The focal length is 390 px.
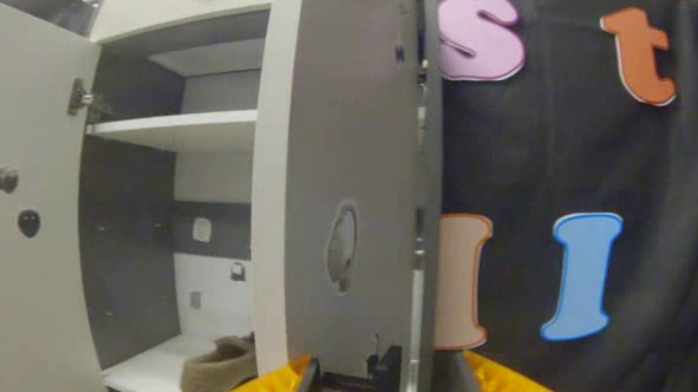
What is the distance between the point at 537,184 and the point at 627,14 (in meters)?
0.528

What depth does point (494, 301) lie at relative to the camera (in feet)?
2.284

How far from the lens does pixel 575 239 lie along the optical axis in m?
0.653

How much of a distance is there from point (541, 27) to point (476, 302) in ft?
2.194

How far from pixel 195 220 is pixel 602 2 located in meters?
1.061

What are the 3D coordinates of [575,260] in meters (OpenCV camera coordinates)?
(0.455, 0.148, 0.656)

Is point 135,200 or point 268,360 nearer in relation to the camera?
point 268,360

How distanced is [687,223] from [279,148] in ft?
2.841

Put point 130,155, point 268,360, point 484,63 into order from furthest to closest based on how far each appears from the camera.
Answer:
1. point 484,63
2. point 130,155
3. point 268,360

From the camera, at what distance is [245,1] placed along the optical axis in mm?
416

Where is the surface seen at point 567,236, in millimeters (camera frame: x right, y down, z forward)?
(430, 91, 657)

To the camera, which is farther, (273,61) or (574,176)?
(574,176)

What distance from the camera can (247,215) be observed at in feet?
2.316

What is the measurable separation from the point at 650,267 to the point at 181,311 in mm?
1015

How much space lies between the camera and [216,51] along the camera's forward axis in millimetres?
569

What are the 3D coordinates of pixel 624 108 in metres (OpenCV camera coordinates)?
(0.563, -0.212, 0.614)

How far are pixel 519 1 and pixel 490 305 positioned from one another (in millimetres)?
744

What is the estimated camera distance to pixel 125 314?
1.870 ft

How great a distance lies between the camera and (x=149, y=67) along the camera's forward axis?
60.7 cm

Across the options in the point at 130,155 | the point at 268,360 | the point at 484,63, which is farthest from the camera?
the point at 484,63

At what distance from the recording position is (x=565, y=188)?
2.136 ft

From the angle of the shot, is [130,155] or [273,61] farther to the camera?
[130,155]

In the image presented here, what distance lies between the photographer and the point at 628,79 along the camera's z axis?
1.975ft
